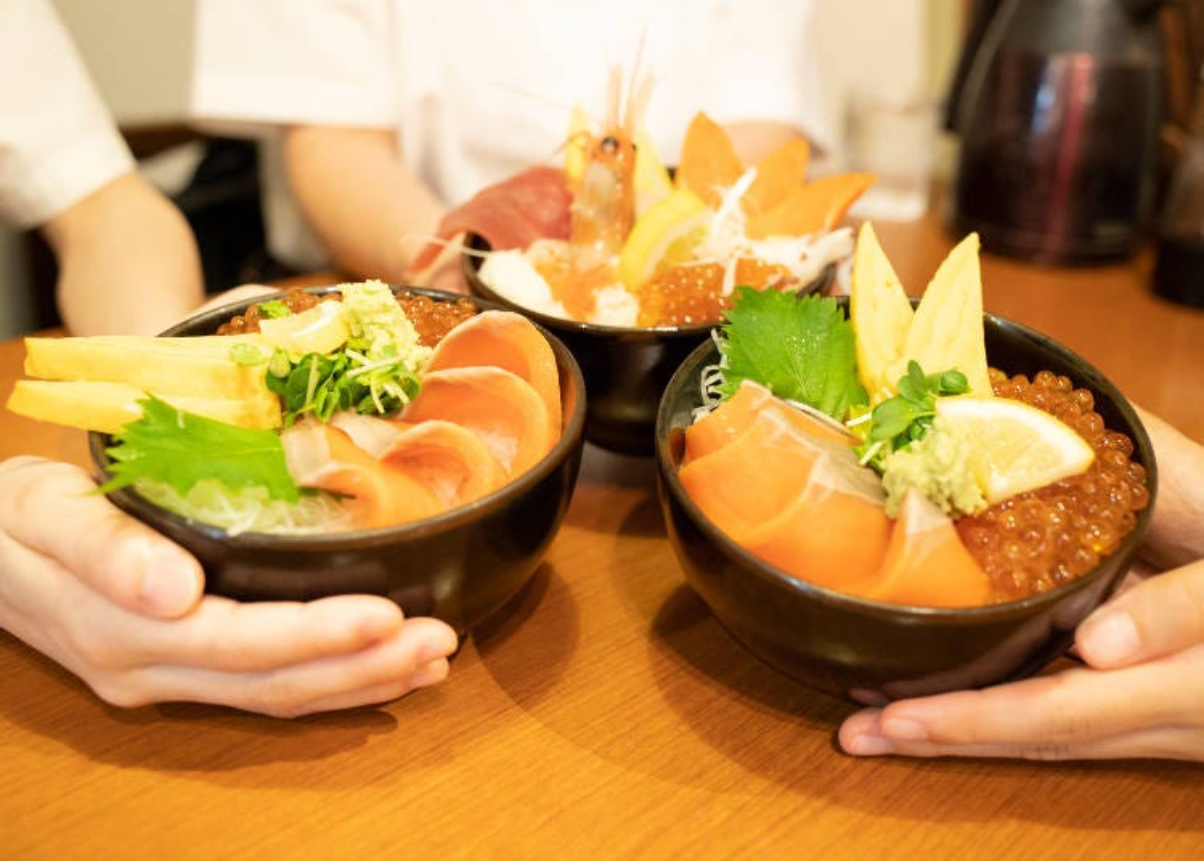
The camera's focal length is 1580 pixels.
Could you tell me whether the shrimp with head would fit into a gap 14 mm wide? (Y/N)
N
Could you tell me whether the salmon sashimi slice at (x=793, y=501) would fit into a gap 50 mm wide? (Y/N)
Y
Could you tell me whether the black ceramic bowl at (x=878, y=628) would fit into a gap 200 mm wide? (Y/N)
Y
Camera-to-lemon slice at (x=1015, y=444) range? I need it in millimetres. A rough figure will do.
455
Camera-to-black ceramic bowl at (x=878, y=628) range? I need it in millimetres. A rough figure will do.
414
